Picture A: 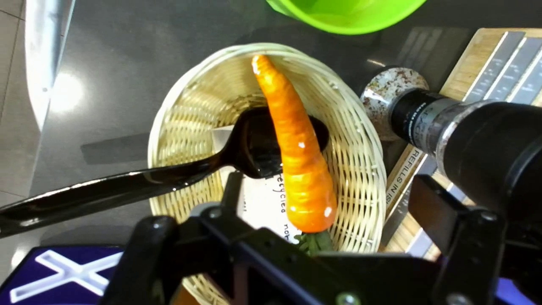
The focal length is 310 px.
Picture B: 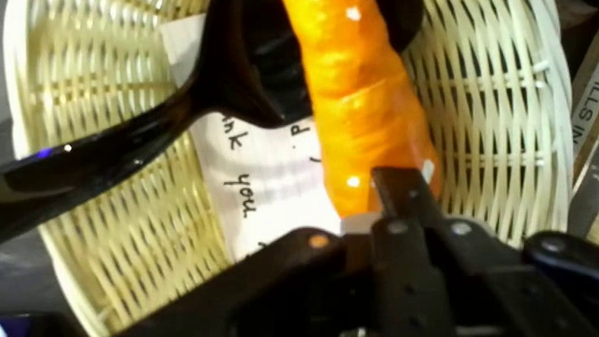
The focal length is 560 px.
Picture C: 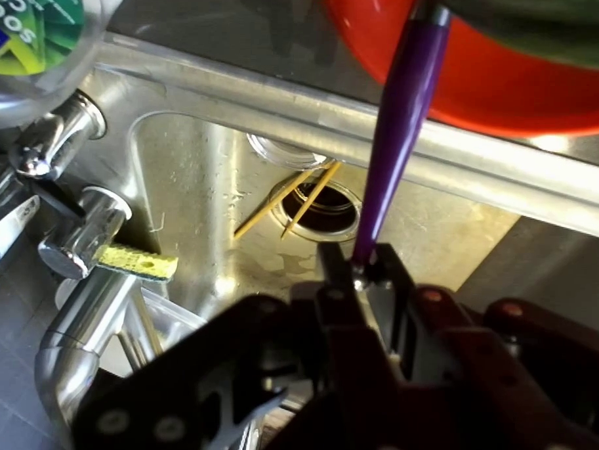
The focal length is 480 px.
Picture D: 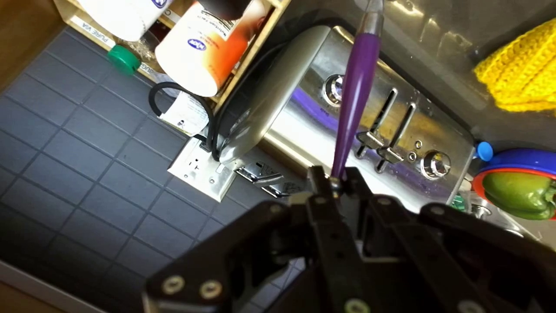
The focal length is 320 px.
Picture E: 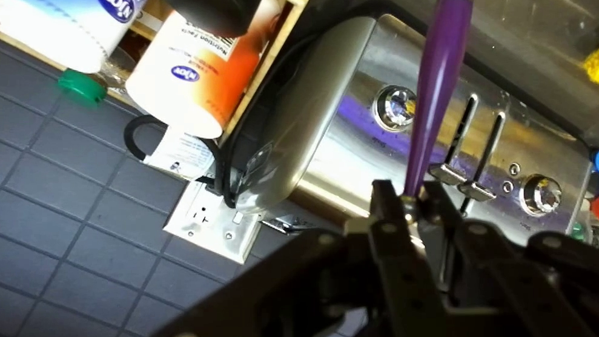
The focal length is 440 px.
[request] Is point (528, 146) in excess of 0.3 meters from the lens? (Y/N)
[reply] Y
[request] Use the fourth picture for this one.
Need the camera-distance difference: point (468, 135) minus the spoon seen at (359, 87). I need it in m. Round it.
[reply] 0.32 meters farther.
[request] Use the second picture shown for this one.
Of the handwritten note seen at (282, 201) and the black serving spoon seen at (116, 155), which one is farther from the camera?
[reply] Probably the handwritten note.
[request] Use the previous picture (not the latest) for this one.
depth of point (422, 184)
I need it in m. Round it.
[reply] Point (422, 184) sits about 0.42 meters away.
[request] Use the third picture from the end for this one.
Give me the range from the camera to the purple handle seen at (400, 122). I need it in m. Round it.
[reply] Around 0.14 meters.
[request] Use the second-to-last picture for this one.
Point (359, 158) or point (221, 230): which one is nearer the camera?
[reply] Should be point (221, 230).
